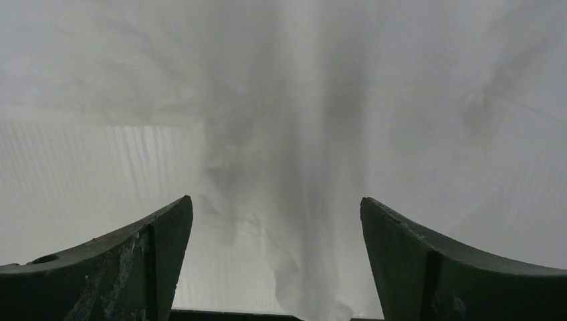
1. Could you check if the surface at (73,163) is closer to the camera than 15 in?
yep
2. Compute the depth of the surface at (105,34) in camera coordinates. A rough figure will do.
6 in
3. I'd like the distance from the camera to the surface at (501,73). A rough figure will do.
6 in
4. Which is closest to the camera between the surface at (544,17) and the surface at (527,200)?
the surface at (544,17)
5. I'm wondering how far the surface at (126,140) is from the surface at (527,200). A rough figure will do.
10 in
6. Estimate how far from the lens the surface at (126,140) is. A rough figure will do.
7 in
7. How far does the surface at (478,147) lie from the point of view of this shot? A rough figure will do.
6 in
